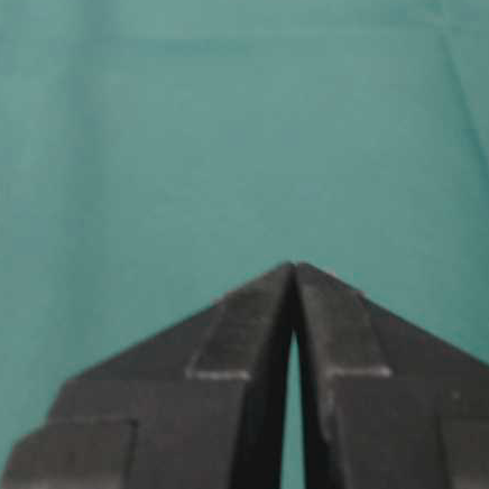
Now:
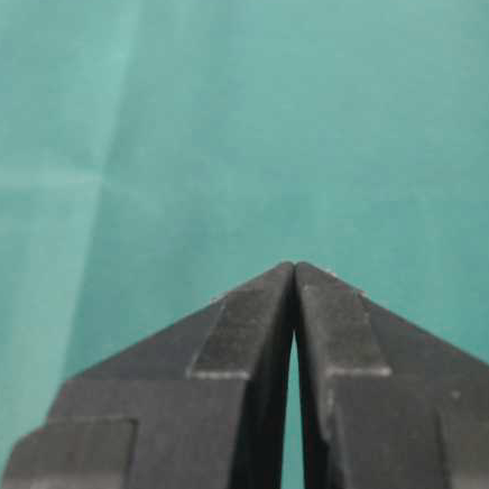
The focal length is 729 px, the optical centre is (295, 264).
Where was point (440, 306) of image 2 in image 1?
out of view
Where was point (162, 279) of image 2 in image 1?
out of view
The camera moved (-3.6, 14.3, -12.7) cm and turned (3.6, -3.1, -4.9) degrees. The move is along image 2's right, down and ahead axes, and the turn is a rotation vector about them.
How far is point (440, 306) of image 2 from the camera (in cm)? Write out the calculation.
Same point in image 1: out of view, so can't triangulate
Depth: about 33.4 cm
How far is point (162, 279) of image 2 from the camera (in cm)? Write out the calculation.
Same point in image 1: out of view, so can't triangulate
Depth: about 34.3 cm
